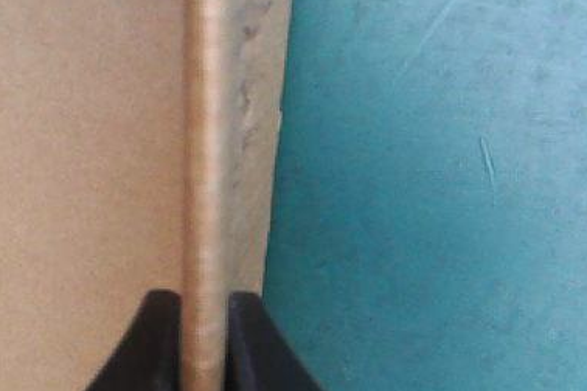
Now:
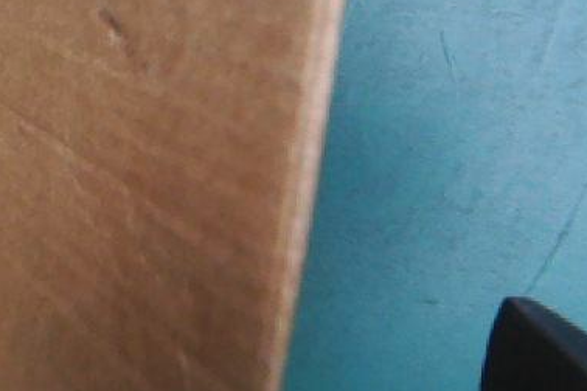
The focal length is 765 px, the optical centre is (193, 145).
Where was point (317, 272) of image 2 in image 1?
[340, 383]
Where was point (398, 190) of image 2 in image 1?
[429, 302]
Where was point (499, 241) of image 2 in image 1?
[540, 366]
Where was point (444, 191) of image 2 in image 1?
[480, 307]
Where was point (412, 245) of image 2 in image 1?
[443, 363]
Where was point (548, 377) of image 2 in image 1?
on the gripper
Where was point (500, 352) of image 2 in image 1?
on the gripper
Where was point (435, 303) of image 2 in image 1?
out of view
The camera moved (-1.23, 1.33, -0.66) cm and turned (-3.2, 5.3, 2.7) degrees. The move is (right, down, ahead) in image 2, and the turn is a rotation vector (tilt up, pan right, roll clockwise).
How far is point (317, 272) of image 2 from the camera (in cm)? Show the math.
Match in image 1: (340, 383)
Lens distortion: small
With the camera's turn undone = (340, 383) rotated by (3.2, -5.3, -2.7) degrees = (276, 329)
Disparity in y = 329 − 272 = 57 px
Pixels from centre = 329 − 145 = 184 px
Depth = (focal length × move down − pixels from centre × move ahead) ÷ disparity = (765 × 1.33 − 184 × (-0.66)) ÷ 57 = (1017.45 − (-121.44)) ÷ 57 = 1138.89 ÷ 57 = 20.0 cm
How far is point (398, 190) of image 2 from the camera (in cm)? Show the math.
Match in image 1: (429, 302)
Lens distortion: small
With the camera's turn undone = (429, 302) rotated by (3.2, -5.3, -2.7) degrees = (357, 245)
Disparity in y = 245 − 190 = 55 px
Pixels from centre = 245 − 145 = 100 px
Depth = (focal length × move down − pixels from centre × move ahead) ÷ disparity = (765 × 1.33 − 100 × (-0.66)) ÷ 55 = (1017.45 − (-66)) ÷ 55 = 1083.45 ÷ 55 = 19.7 cm
